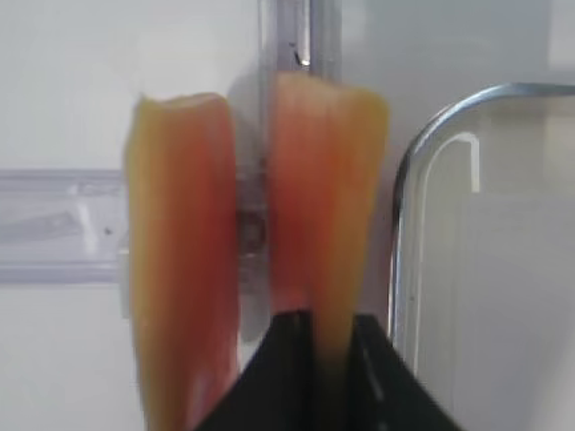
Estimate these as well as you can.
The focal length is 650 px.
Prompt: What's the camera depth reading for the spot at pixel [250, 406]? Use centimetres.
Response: 9 cm

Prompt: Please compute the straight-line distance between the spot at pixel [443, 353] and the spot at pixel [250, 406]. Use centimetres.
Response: 13 cm

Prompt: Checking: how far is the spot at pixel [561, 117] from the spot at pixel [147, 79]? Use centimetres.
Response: 12 cm

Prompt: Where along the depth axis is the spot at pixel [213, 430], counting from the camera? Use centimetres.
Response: 8 cm

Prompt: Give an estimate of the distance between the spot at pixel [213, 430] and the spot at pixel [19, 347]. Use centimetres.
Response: 15 cm

